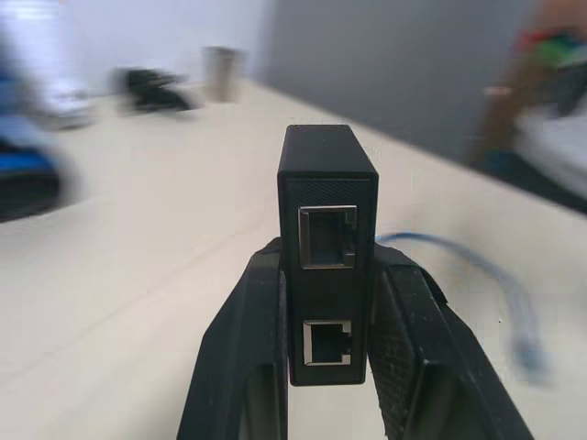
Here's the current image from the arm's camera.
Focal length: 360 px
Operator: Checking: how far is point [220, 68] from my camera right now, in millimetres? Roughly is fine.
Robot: Roughly 759 mm from the viewpoint.
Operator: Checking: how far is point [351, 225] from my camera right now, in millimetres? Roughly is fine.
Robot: Roughly 77 mm from the viewpoint.
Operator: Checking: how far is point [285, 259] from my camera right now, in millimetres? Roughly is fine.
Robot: Roughly 79 mm from the viewpoint.
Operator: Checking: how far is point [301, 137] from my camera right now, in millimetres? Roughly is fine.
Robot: Roughly 102 mm from the viewpoint.
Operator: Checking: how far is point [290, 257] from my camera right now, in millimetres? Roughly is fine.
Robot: Roughly 79 mm from the viewpoint.
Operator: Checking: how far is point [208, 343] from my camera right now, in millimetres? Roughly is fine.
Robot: Roughly 64 mm from the viewpoint.
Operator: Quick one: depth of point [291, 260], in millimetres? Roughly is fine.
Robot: The depth is 79 mm.
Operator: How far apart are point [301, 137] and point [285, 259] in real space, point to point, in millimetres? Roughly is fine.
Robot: Around 40 mm.
